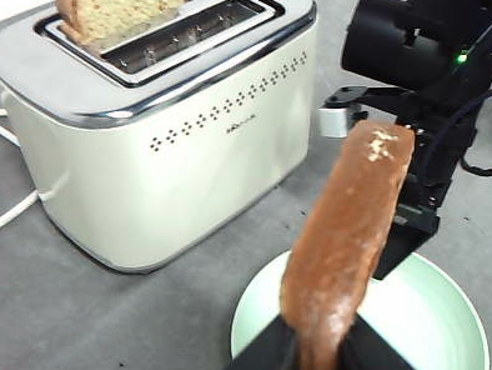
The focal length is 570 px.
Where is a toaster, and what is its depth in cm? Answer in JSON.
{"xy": [154, 136], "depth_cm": 39.2}
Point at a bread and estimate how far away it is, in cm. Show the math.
Pixel: (337, 249)
Endpoints: (279, 299), (353, 317)
Apparent size = √((353 − 279)² + (317 − 299)²) = 76 px
Real size ≈ 1.6 cm
Depth = focal length × real size ÷ apparent size = 570 × 1.6 ÷ 76 = 12.0 cm
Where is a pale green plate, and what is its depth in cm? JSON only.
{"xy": [417, 309], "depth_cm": 48.1}
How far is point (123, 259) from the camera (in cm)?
46.8
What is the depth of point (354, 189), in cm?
12.7
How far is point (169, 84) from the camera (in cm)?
38.9
